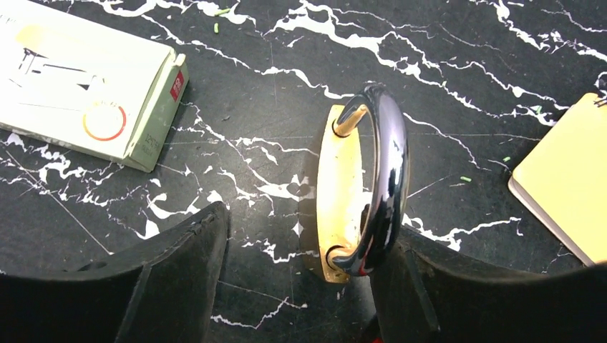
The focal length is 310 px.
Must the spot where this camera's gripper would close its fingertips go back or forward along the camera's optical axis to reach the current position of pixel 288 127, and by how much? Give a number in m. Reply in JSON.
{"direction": "forward", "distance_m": 0.020}

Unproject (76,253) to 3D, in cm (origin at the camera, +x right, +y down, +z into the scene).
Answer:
(-10.5, 3.7, 14.5)

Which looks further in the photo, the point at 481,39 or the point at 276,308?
the point at 481,39

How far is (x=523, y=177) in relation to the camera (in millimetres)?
171

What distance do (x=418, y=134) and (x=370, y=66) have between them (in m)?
0.049

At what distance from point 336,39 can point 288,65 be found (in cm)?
3.4

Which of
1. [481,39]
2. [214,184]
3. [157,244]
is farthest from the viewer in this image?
[481,39]

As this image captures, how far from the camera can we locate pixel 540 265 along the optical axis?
0.171m

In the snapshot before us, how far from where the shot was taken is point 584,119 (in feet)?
0.587

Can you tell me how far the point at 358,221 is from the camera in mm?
112

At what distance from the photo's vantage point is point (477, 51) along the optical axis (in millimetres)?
193

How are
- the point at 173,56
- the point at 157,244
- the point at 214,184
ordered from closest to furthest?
the point at 157,244 → the point at 173,56 → the point at 214,184

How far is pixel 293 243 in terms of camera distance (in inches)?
6.21

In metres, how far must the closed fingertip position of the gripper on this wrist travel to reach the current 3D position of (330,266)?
0.047

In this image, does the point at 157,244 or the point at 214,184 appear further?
the point at 214,184

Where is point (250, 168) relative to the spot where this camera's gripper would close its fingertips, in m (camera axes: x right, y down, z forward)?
(-0.023, -0.021, 0.013)

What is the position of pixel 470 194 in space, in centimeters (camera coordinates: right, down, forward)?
(9.8, 1.1, 17.4)

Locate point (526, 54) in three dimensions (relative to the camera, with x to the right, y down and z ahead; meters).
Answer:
(0.148, -0.078, 0.197)

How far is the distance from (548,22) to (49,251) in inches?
12.71

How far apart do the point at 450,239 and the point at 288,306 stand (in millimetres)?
94

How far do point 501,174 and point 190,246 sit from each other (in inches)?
6.89

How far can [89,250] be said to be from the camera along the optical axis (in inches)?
5.74

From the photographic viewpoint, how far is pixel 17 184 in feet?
0.484

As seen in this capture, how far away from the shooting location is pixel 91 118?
124 millimetres

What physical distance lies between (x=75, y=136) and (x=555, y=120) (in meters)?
0.259

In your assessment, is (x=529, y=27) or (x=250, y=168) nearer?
(x=250, y=168)

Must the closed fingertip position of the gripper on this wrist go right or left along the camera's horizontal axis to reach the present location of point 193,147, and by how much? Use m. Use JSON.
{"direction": "left", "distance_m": 0.052}
